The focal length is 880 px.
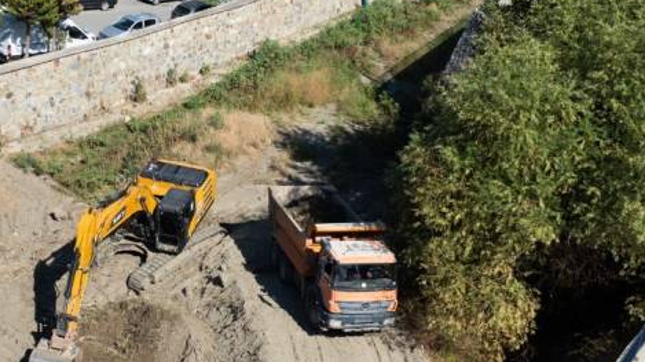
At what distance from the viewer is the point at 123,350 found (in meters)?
19.6

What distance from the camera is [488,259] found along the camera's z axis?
18.7 metres

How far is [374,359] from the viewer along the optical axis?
19535 mm

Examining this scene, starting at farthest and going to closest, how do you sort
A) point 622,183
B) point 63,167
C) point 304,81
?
point 304,81, point 63,167, point 622,183

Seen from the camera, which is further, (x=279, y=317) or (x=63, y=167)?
(x=63, y=167)

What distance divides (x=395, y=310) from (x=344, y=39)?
1787 centimetres

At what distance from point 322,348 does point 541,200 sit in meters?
5.63

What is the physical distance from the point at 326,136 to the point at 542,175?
1190 centimetres

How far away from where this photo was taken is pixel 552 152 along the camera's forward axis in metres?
18.3

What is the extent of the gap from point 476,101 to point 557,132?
1.66 meters

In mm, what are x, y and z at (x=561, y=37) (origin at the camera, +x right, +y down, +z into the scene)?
(5004, -3050, 19893)

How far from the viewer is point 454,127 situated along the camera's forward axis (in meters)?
19.3

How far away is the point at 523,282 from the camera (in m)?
19.8

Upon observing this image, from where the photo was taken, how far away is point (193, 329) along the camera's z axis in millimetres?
20088

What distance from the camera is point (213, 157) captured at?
27.1 meters

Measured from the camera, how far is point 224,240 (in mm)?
23219

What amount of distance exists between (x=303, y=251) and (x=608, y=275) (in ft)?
21.9

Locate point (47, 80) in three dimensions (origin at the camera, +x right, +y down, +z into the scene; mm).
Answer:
(-8658, -3188, 26862)

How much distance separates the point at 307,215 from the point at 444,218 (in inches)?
192

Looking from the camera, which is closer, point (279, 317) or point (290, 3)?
point (279, 317)

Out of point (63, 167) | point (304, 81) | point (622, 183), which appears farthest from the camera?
point (304, 81)

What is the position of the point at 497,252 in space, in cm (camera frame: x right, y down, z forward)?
(344, 145, 1850)

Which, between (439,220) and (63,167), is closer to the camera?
(439,220)
